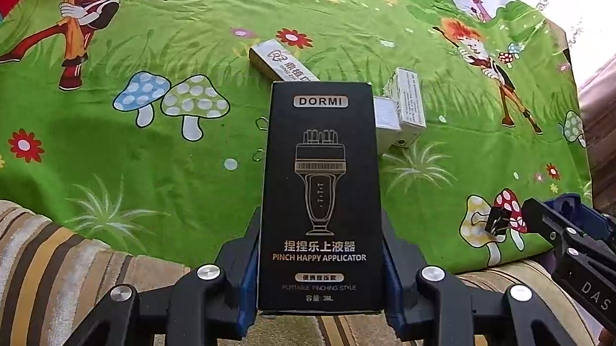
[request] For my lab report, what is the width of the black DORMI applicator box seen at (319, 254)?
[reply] 3.8 centimetres.
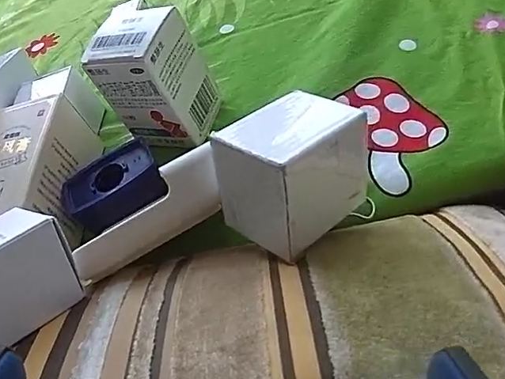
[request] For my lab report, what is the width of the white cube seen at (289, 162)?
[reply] 5.7 centimetres.
